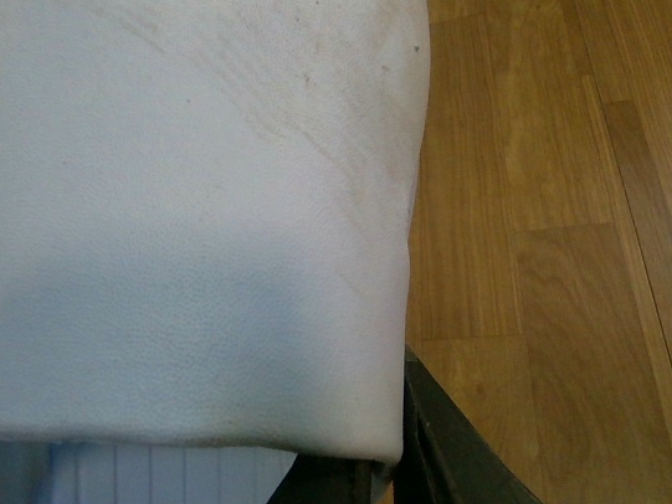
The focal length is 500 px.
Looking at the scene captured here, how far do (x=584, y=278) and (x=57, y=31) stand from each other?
0.53 m

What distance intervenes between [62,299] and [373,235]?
0.04 meters

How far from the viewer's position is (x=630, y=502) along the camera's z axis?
1.344ft

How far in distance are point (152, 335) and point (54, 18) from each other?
2.16 inches

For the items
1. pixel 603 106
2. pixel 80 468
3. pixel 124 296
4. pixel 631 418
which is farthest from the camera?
pixel 603 106

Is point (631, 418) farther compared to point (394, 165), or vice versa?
point (631, 418)

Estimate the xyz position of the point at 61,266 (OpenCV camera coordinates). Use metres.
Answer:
(-0.038, 0.002, 0.067)

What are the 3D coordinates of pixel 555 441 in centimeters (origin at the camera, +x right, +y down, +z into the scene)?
(19.9, 17.1, 44.6)

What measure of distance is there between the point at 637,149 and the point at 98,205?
0.64 meters

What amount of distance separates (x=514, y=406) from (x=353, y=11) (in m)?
0.46

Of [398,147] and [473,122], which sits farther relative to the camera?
[473,122]

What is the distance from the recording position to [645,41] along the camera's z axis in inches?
25.79

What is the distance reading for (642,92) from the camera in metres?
0.61

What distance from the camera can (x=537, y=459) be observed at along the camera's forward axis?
0.44 m

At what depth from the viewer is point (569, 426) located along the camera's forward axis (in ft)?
1.47

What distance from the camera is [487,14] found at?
769 millimetres

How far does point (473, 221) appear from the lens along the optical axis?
58.4 centimetres

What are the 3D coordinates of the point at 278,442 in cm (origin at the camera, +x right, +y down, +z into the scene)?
(-0.8, 2.5, 6.5)

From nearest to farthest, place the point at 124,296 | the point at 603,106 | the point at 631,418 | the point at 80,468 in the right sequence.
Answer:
the point at 124,296 < the point at 80,468 < the point at 631,418 < the point at 603,106

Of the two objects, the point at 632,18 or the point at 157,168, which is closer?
the point at 157,168

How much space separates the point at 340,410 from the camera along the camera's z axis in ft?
0.22

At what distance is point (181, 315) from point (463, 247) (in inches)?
20.94

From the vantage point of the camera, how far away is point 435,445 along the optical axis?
0.07 metres
